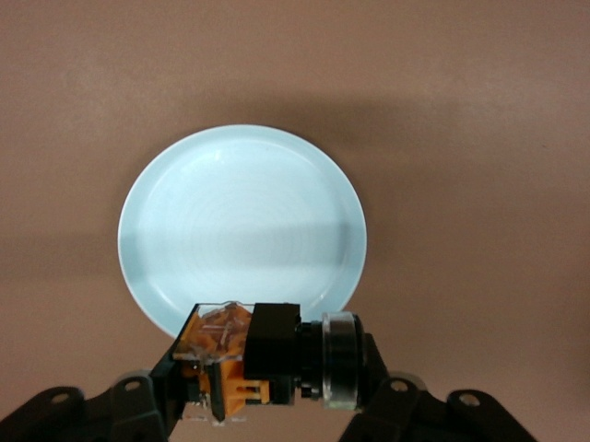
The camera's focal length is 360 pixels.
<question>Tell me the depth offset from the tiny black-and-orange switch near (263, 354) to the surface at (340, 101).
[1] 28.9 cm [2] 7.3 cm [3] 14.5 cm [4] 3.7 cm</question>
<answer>3</answer>
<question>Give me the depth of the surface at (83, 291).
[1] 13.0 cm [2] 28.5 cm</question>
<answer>2</answer>
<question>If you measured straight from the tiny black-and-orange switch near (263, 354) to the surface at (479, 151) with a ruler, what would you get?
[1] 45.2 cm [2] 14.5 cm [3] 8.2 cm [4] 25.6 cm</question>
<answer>4</answer>
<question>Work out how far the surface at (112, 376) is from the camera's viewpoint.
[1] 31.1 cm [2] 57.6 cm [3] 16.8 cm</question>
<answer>1</answer>
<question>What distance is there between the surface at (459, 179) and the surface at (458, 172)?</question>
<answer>0.6 cm</answer>
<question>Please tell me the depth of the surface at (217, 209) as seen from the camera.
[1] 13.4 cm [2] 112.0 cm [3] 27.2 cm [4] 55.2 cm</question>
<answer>3</answer>
